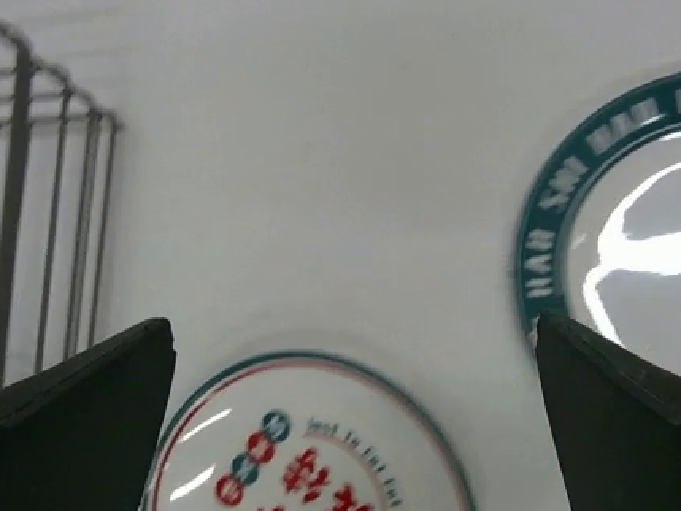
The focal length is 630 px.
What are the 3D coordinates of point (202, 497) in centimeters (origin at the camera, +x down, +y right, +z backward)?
(14.4, -8.2, -37.8)

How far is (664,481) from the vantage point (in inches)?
3.19

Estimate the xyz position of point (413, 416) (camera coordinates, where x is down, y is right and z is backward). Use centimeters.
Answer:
(8.6, 3.9, -33.3)

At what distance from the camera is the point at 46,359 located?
436 millimetres

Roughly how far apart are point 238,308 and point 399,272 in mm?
104

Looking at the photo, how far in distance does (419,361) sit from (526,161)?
125mm

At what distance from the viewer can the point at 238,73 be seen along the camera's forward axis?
0.411 metres

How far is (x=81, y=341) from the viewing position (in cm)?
42.9

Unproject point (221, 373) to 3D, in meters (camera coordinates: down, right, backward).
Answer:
(0.068, -0.068, -0.367)

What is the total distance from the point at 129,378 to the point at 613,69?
0.999 ft

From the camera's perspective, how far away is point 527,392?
32.4 centimetres

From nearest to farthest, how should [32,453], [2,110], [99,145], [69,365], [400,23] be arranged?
[32,453], [69,365], [400,23], [99,145], [2,110]

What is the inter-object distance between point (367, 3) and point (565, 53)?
126mm

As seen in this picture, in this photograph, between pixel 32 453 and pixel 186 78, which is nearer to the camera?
pixel 32 453

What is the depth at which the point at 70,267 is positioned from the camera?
440mm

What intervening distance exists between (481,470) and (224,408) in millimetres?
151

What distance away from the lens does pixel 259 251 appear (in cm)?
39.0

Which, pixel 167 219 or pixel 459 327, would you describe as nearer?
pixel 459 327

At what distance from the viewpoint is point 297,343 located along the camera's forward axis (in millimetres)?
374

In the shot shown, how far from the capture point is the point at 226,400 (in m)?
0.373

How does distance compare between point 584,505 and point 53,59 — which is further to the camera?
point 53,59

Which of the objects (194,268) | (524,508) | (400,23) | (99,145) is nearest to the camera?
(524,508)

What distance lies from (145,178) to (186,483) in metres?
0.197
